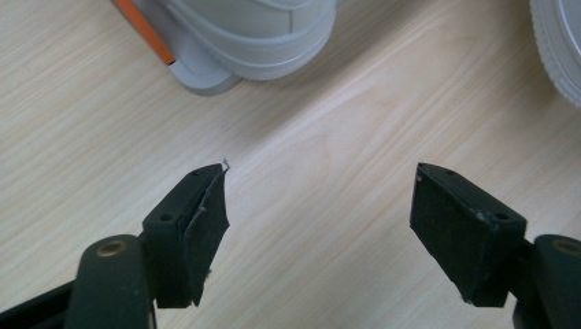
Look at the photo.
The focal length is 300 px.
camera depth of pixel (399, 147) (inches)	7.7
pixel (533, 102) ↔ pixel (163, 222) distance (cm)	24.6
